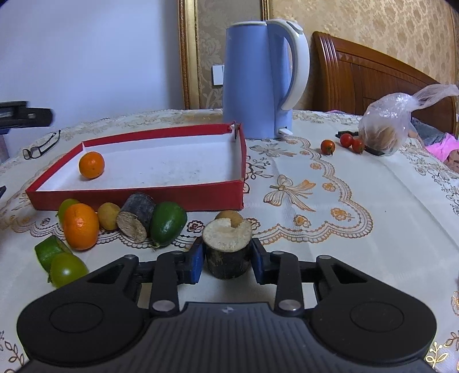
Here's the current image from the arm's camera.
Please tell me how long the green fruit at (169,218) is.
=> Around 0.040 m
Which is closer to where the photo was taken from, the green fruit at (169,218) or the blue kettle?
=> The green fruit
